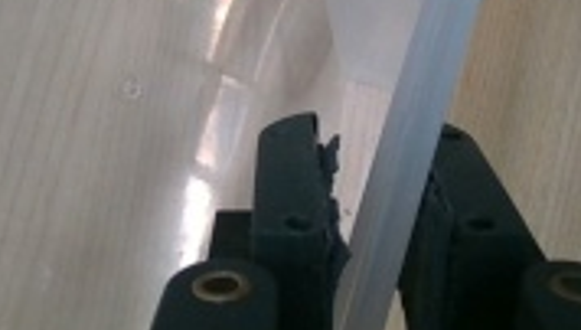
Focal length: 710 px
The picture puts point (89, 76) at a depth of 18 cm.
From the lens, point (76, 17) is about 18 cm away.
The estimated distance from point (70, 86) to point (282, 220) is 12 cm.
